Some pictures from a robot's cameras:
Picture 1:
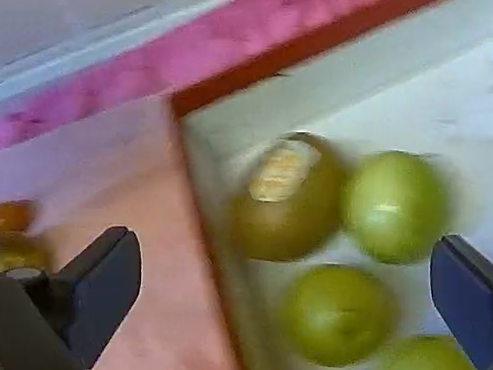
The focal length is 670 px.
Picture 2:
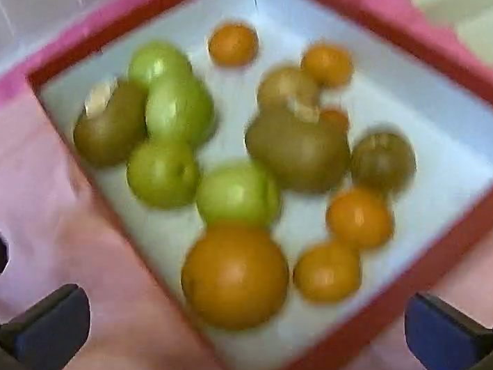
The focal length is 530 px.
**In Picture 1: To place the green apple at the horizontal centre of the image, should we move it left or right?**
left

